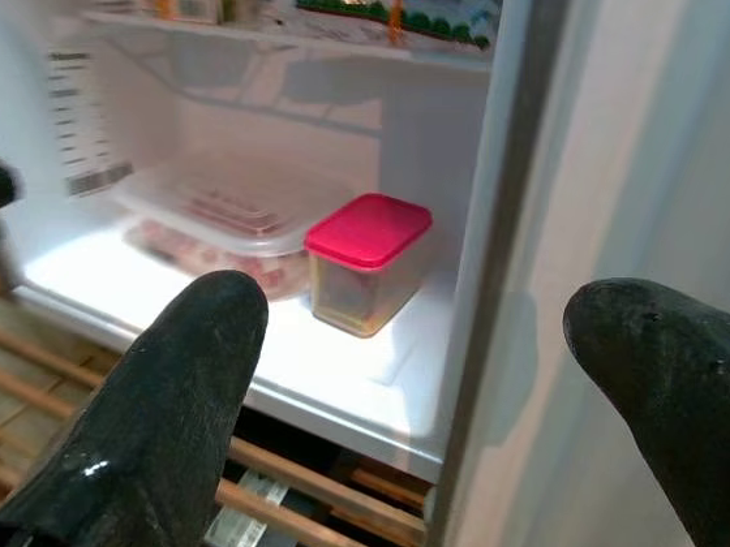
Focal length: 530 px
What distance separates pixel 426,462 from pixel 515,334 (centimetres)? ~16.5 cm.
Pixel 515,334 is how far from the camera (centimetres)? ~15.8 cm.
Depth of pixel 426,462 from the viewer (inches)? ~11.7 in.
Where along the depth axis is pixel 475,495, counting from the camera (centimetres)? ~20.2 cm.
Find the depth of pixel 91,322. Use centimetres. ~39.1 cm.
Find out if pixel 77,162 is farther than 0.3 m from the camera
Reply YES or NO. YES.
